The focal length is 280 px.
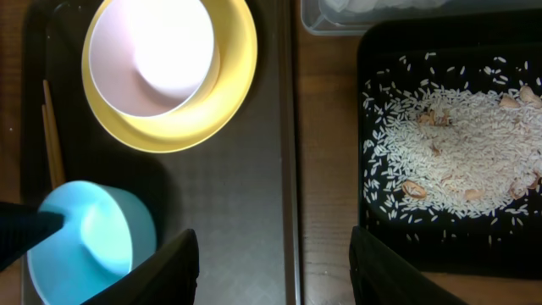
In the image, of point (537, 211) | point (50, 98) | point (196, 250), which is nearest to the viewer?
point (196, 250)

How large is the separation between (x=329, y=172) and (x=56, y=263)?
271 mm

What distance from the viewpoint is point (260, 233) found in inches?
10.14

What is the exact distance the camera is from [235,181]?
0.264 metres

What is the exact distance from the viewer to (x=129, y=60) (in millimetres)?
280

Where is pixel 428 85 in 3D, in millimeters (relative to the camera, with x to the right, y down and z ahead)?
(136, -56, 232)

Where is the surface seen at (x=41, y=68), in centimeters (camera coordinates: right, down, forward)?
(-26.1, -9.5, 31.2)

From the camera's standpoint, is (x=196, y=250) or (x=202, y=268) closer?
(x=196, y=250)

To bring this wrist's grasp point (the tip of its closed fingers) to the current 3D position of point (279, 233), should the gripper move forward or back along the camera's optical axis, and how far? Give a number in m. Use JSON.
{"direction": "forward", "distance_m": 0.159}

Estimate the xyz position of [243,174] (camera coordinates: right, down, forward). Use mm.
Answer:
(-24, 23, 262)

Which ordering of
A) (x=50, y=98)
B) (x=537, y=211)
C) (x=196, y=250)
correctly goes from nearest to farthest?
(x=196, y=250) → (x=537, y=211) → (x=50, y=98)

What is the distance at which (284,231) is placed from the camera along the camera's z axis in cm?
25.3

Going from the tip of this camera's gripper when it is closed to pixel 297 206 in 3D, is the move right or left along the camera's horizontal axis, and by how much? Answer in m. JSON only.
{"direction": "right", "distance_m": 0.027}

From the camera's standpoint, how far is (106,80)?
25.1cm

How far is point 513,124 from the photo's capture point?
0.706ft

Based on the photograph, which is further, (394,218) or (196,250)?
(394,218)

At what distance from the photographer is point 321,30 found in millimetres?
250

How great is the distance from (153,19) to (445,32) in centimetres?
26.0

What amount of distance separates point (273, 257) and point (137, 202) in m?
0.145

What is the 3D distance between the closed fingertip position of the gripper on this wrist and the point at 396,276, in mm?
44

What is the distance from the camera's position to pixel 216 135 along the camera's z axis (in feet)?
0.882

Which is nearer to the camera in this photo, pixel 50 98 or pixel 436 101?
pixel 436 101

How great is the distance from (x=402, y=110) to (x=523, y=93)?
0.090m

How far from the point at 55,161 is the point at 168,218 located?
5.89 inches

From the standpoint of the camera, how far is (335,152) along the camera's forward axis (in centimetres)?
24.9

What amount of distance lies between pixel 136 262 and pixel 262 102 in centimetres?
18.2

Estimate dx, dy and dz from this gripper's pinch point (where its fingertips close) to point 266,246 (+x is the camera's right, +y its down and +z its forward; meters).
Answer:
(-0.002, 0.054, 0.161)
